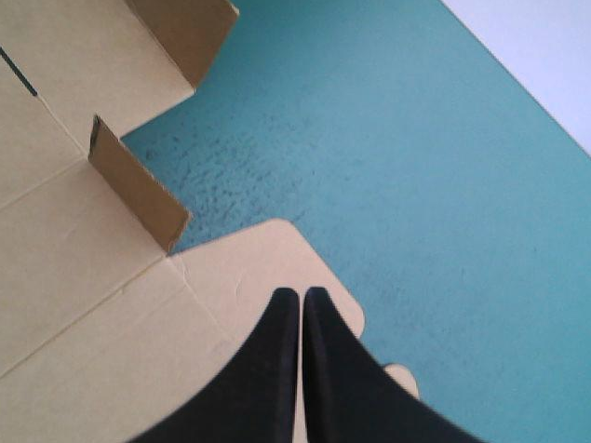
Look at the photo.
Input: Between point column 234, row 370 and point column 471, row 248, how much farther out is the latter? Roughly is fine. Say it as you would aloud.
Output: thirty-six centimetres
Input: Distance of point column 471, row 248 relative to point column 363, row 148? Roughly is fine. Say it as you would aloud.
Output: fourteen centimetres
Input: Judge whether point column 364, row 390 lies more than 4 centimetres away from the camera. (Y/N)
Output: Y
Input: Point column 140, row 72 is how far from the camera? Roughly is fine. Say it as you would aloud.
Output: thirty-seven centimetres
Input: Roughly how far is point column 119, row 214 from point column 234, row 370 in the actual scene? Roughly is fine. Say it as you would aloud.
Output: thirty centimetres
